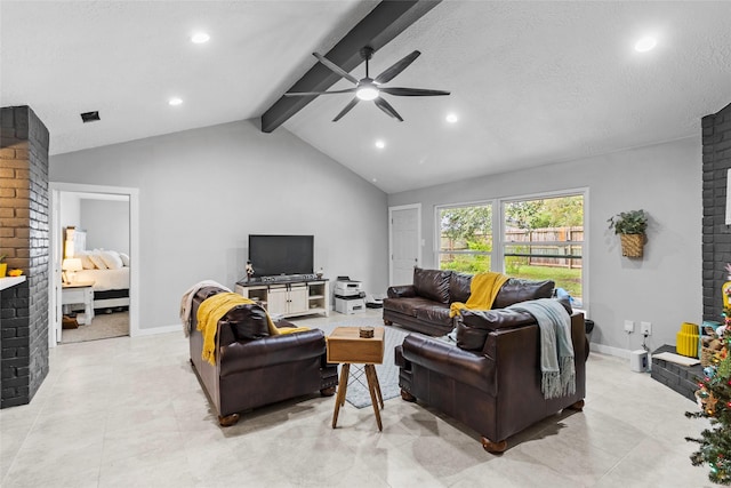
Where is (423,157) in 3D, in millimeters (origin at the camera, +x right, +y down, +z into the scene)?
(925, -1392, 5898)

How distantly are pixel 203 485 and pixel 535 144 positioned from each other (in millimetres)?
4802

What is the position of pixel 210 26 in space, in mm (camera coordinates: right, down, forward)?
(-1132, -1588, 2691)

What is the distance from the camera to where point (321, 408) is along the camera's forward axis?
295 centimetres

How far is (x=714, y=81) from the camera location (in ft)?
10.1

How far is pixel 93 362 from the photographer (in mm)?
4098

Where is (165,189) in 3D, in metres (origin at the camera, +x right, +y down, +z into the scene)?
(-2.95, -0.81, 5.42)

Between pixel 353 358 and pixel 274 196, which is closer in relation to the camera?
pixel 353 358

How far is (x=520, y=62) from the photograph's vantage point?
133 inches

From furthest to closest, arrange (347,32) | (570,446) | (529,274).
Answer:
(529,274)
(347,32)
(570,446)

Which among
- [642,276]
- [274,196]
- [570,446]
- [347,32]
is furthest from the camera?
[274,196]

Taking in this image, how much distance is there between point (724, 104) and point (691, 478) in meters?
3.17

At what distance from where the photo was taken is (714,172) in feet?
11.4

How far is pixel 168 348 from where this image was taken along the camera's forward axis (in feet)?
15.3

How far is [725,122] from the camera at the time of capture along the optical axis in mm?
3361

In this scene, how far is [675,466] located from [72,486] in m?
3.48

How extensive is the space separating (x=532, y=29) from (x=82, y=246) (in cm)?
902

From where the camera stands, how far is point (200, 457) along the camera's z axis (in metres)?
2.30

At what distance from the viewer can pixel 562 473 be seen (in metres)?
2.13

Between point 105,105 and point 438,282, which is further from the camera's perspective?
point 438,282

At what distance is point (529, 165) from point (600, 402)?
129 inches

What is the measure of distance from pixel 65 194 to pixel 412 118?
690 cm

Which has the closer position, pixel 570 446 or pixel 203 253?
pixel 570 446
